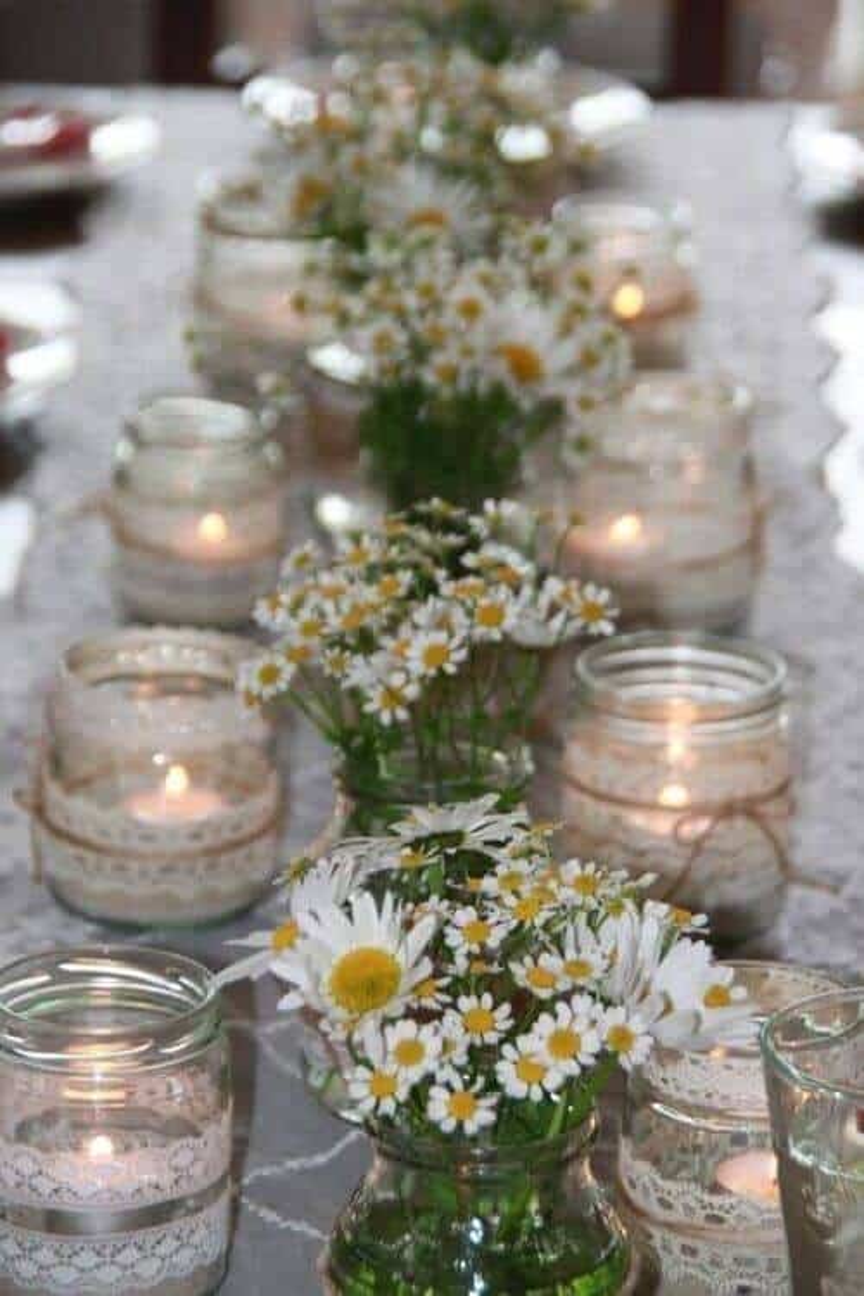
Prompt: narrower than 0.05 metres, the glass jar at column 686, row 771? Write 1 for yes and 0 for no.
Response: 0

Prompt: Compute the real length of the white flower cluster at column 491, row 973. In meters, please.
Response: Looks like 0.15 metres.

